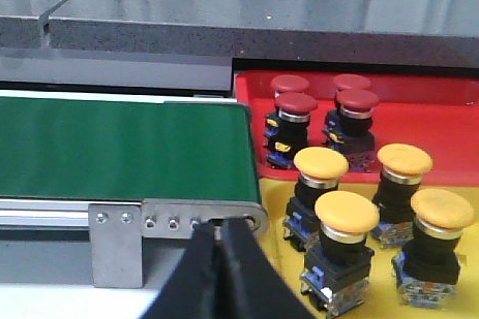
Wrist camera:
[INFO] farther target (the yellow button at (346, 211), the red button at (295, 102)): The red button.
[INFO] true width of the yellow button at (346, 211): 3.8 cm.
